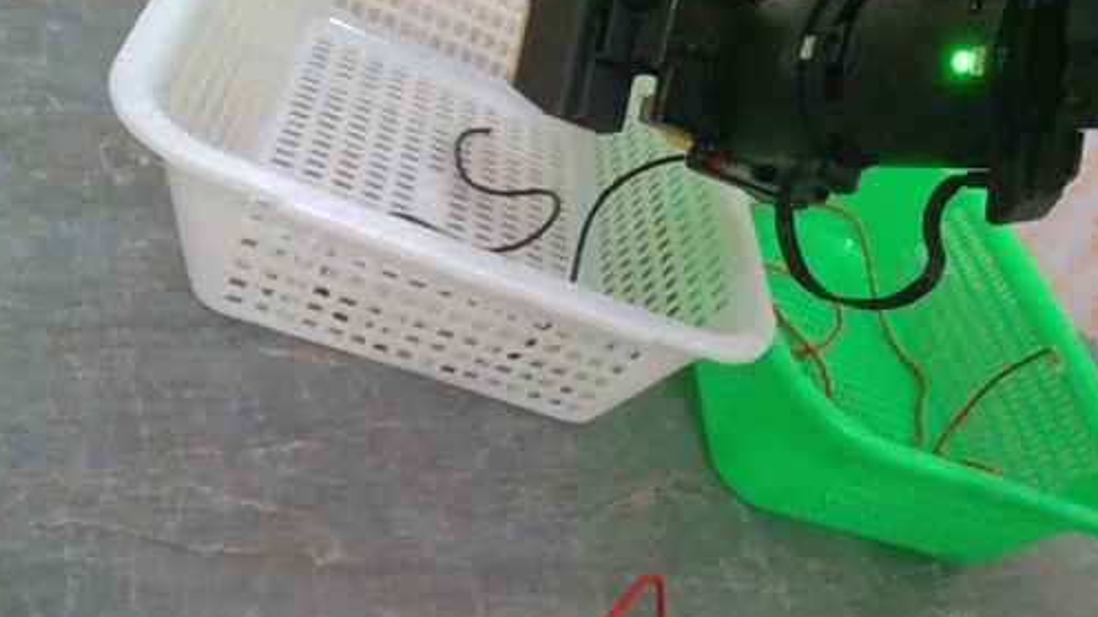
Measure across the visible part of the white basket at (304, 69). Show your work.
Physical size ≈ 26.3 cm
Edge pixels: (129, 39), (751, 232)
Apparent size = sqrt((751 - 129)^2 + (232 - 39)^2) = 651 px
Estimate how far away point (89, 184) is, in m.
0.386
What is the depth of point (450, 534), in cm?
36.2
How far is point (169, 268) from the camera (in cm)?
37.7
